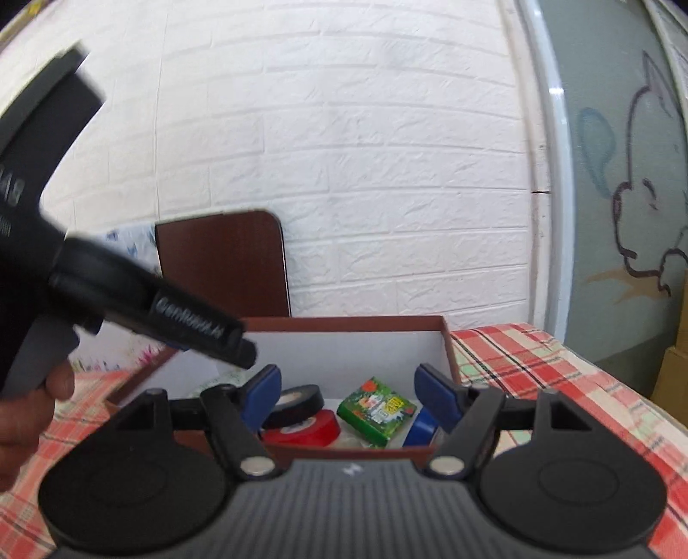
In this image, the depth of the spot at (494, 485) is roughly 4.7 cm.
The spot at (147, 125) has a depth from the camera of 39.5 cm.
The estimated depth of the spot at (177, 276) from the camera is 44.6 cm.
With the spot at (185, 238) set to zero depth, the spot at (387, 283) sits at 8.6 cm.
